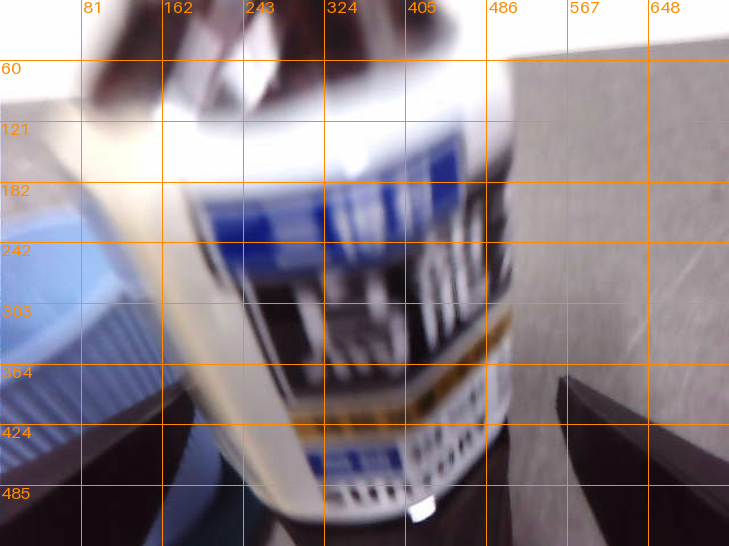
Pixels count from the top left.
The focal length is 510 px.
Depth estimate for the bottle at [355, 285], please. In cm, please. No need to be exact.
7 cm
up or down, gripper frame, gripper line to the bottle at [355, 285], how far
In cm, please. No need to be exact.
4 cm up
